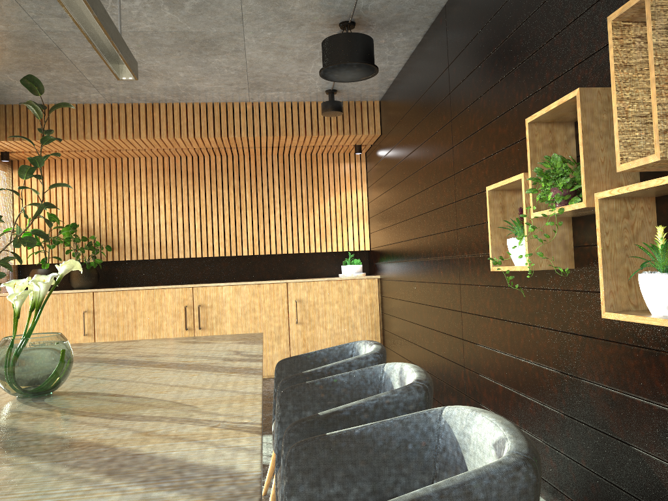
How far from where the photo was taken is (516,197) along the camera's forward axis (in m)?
3.37

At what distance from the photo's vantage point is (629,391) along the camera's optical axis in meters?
2.51

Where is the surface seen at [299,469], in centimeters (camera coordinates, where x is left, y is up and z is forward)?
(11, -70, 184)

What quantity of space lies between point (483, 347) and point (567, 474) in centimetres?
123

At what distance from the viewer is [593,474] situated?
2809 millimetres

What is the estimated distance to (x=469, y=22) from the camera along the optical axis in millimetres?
4186

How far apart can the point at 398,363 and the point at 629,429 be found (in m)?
1.03

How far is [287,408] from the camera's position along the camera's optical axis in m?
2.73

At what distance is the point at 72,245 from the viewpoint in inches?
311

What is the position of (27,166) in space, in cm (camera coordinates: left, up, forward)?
(282, 77, 532)

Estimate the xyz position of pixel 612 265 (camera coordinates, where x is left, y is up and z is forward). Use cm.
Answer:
(-109, -6, 226)

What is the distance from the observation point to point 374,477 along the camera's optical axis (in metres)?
1.84

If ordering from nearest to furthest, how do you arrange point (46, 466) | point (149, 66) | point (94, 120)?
point (46, 466), point (149, 66), point (94, 120)

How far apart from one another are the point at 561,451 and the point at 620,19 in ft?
7.14

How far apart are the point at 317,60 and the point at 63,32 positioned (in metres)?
2.32

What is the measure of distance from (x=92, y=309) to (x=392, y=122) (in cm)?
440

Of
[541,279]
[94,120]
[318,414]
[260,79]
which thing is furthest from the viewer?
[94,120]

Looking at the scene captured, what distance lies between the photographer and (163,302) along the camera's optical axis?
24.4ft

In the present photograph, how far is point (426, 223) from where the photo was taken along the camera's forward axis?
549 cm

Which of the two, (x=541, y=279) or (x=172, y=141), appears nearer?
(x=541, y=279)

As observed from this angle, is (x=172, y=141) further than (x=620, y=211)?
Yes

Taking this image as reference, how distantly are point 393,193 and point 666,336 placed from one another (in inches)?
185
